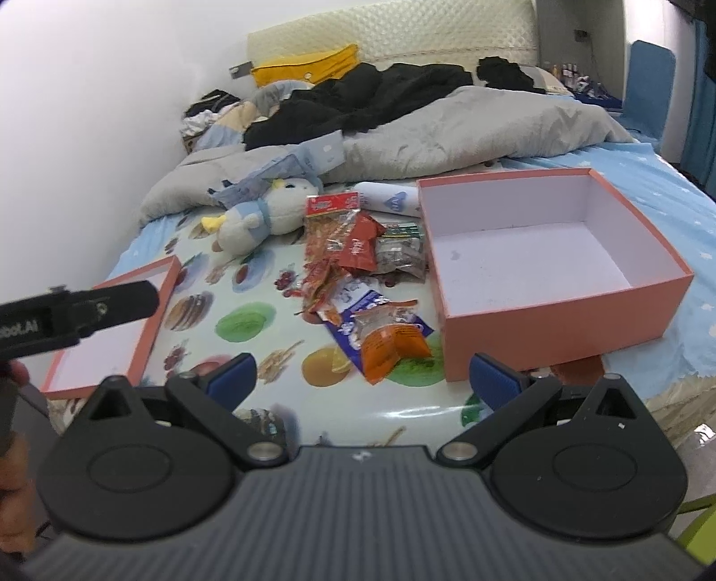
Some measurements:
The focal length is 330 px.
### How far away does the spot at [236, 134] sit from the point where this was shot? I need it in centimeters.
Approximately 131.7 cm.

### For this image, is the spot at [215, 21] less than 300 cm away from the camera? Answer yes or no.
Yes.

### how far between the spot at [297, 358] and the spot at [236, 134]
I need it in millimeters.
Approximately 1251 mm.

